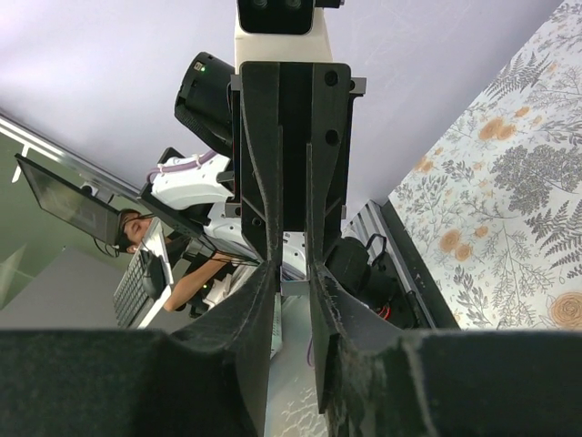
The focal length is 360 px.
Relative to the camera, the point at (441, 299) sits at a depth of 21 inches.
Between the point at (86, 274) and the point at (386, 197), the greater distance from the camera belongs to the point at (86, 274).
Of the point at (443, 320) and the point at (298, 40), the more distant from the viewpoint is the point at (443, 320).
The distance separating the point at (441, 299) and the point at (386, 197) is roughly 16 inches.
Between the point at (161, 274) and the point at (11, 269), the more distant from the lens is the point at (11, 269).
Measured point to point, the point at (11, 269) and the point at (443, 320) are 112 inches apart.
